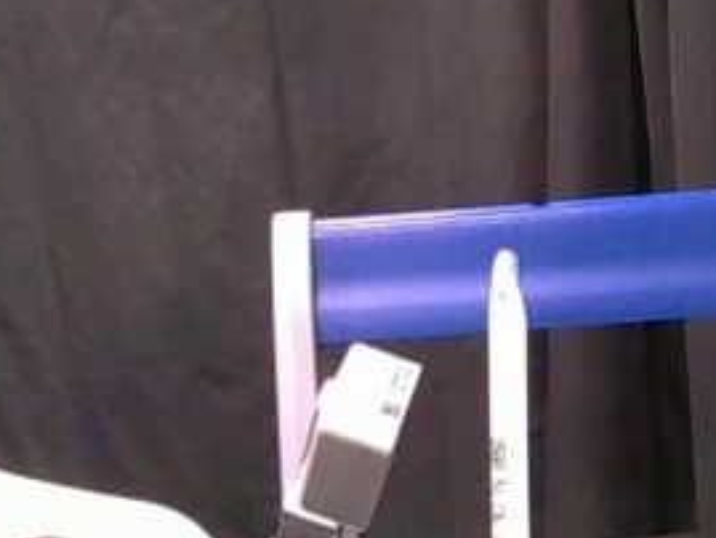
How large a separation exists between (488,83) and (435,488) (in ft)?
1.599

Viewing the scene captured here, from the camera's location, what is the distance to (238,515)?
4.600ft

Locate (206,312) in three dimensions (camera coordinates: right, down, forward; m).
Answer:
(-0.194, 0.056, 1.378)

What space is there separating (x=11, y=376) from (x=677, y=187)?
98.2 cm

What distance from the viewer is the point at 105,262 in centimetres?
141.8

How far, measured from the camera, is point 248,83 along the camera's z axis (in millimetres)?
1312

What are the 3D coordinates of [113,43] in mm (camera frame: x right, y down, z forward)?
(-314, -291, 1368)

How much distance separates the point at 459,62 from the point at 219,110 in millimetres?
320

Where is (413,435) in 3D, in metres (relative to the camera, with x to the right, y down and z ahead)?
(0.069, 0.200, 1.274)

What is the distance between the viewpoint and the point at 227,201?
4.414ft

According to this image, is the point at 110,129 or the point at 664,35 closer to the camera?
the point at 664,35

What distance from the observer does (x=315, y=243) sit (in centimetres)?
58.2

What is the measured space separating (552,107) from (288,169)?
371 millimetres

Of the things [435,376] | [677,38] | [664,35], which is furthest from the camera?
[435,376]

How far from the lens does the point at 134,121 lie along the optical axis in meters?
1.374

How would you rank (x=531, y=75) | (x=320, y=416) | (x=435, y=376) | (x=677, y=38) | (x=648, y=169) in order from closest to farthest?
1. (x=320, y=416)
2. (x=677, y=38)
3. (x=648, y=169)
4. (x=531, y=75)
5. (x=435, y=376)

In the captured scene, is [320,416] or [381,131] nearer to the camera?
[320,416]

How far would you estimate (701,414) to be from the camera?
3.050ft

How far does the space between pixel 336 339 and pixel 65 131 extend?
943 millimetres

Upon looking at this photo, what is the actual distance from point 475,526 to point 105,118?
69.8 cm

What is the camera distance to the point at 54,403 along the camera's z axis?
147.3 cm

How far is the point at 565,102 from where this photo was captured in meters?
1.062

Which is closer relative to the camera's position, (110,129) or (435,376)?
(435,376)
